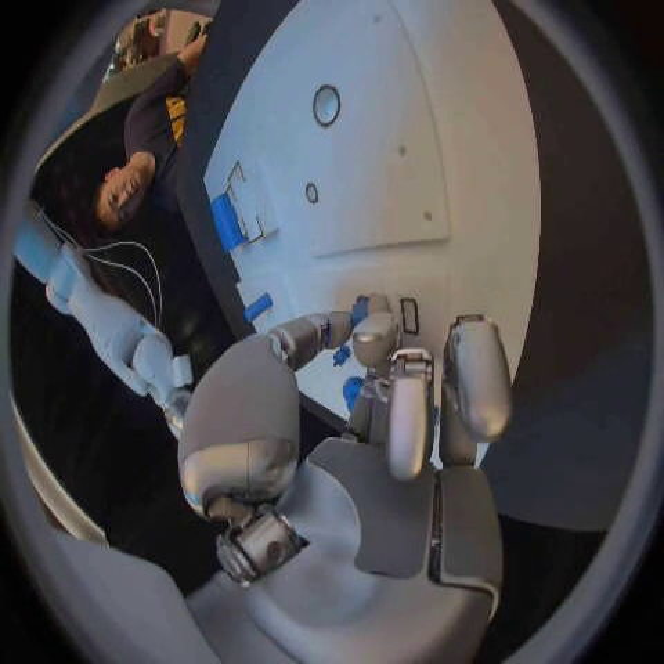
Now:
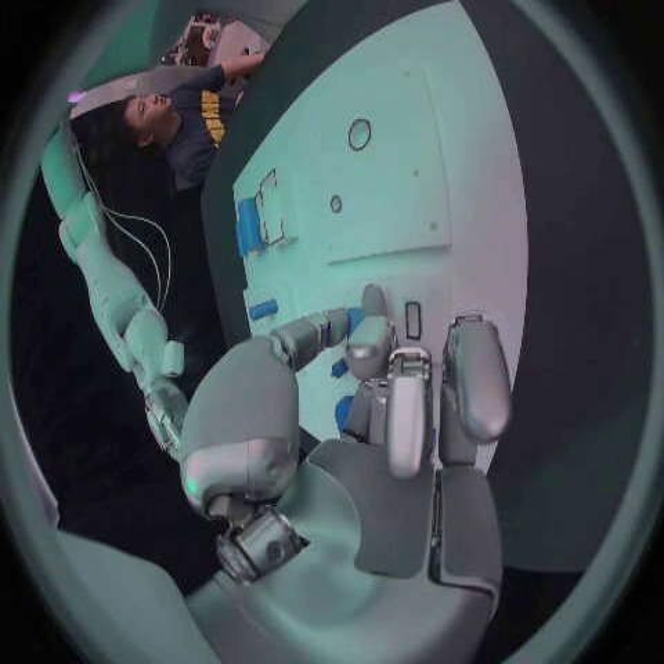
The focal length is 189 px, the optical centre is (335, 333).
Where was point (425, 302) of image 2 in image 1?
[422, 298]
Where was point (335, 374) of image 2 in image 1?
[338, 362]
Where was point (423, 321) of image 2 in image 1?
[421, 318]
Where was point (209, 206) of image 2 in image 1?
[186, 202]
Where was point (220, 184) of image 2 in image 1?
[191, 182]
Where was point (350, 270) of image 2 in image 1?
[339, 263]
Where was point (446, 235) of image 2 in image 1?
[444, 226]
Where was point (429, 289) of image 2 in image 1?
[426, 285]
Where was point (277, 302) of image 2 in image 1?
[271, 296]
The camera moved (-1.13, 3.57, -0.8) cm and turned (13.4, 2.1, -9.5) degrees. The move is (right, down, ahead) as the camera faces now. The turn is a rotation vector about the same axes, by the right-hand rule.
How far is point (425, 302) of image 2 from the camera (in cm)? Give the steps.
In image 1: (422, 298)
Lens distortion: too large to triangulate
Depth ≈ 12.5 cm
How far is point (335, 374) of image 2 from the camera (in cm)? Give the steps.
In image 1: (338, 362)
Lens distortion: too large to triangulate
Depth ≈ 19.4 cm
